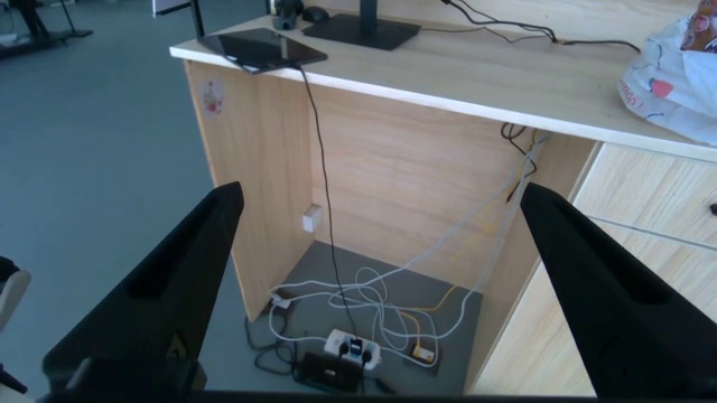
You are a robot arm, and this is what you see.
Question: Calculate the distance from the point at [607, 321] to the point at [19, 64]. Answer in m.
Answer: Best guess: 3.827 metres.

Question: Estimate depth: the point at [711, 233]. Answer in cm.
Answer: Approximately 53.8 centimetres.

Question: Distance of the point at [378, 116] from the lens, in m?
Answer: 1.132 metres or so.

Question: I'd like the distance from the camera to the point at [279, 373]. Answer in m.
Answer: 1.145 metres.

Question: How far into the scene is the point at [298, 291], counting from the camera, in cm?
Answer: 137.9 centimetres, roughly.

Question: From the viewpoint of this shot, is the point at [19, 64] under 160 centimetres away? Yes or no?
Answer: No.

